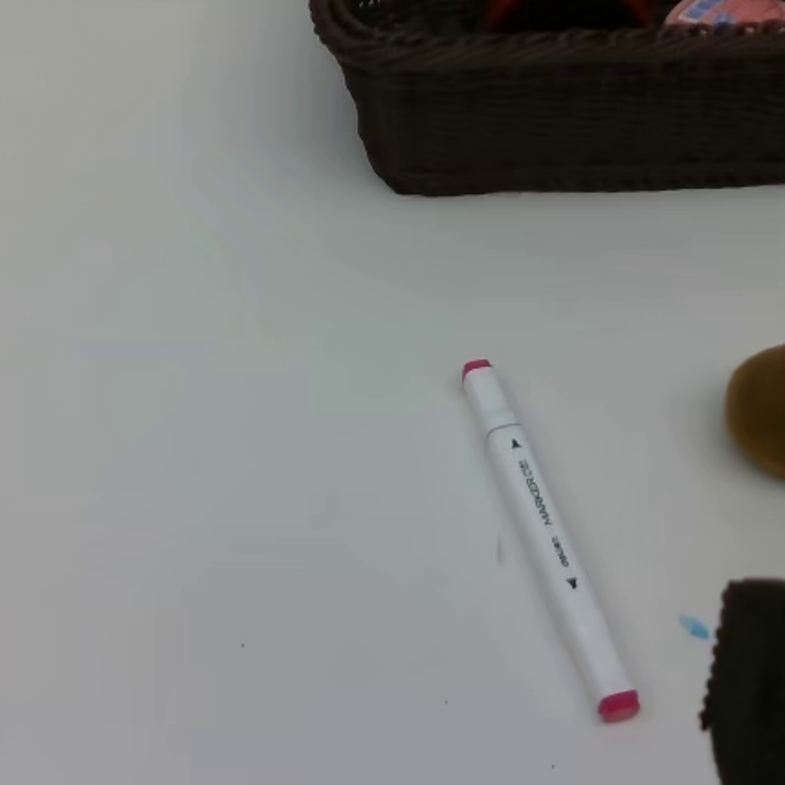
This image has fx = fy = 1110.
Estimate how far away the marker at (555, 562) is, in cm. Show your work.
True size ≈ 15.4 cm
Endpoints: (470, 364), (623, 719)
Size in the image = sqrt((623 - 470)^2 + (719 - 364)^2) = 387 px
Distance = focal length * true size / size in the image = 1110 * 15.4 / 387 = 44.2 cm
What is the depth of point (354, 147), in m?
0.574
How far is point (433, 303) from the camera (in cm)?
50.5
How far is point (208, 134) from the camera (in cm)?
58.1
